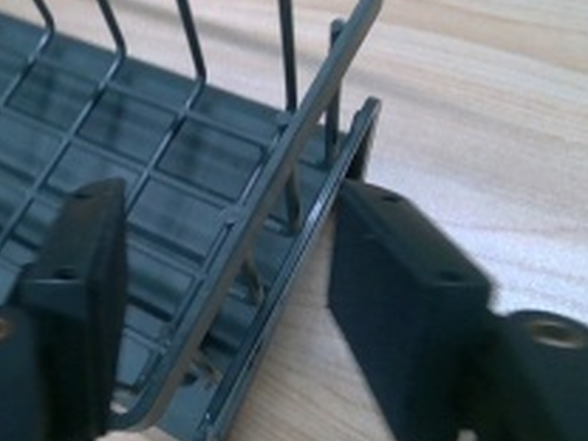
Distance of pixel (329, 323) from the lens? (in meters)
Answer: 0.191 m
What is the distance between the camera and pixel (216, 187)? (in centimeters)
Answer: 20.0 cm
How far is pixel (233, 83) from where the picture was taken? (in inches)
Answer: 8.8 in
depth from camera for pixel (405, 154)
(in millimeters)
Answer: 212 mm
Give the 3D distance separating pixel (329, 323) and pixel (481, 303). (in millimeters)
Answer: 116 mm
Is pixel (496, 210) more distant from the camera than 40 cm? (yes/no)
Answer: no
